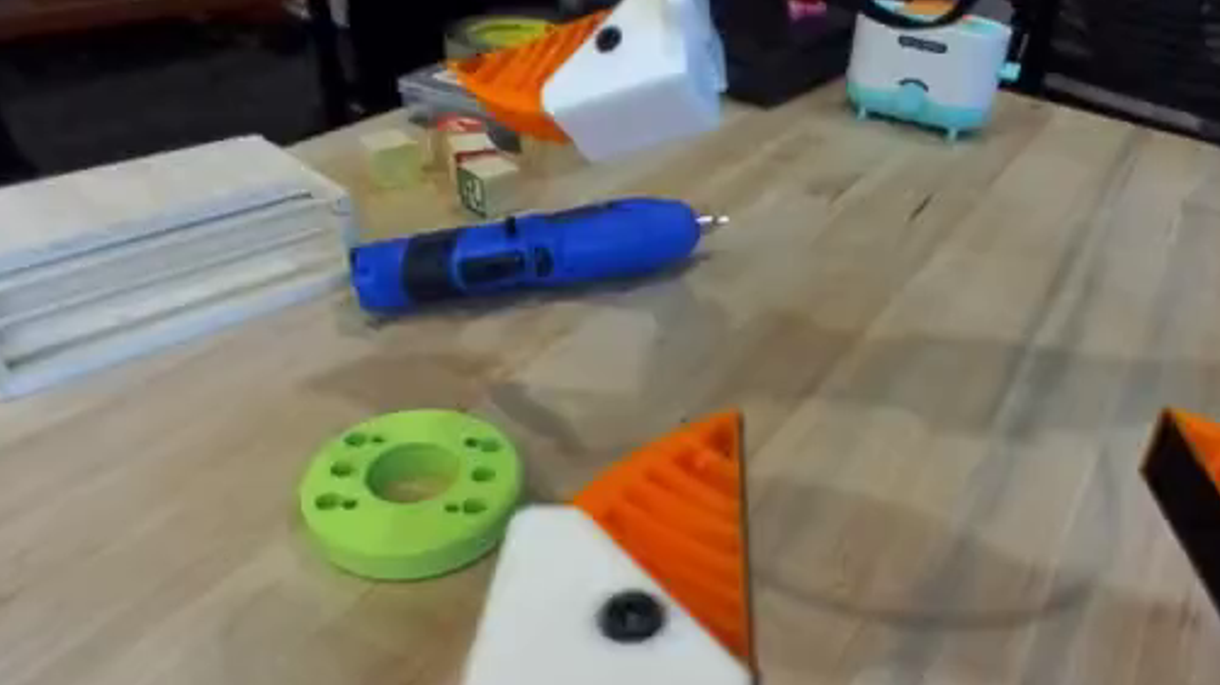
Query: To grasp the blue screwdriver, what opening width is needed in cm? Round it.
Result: 4 centimeters
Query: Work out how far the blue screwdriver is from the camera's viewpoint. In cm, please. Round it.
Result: 50 centimeters
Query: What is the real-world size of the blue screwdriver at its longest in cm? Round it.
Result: 21 centimeters
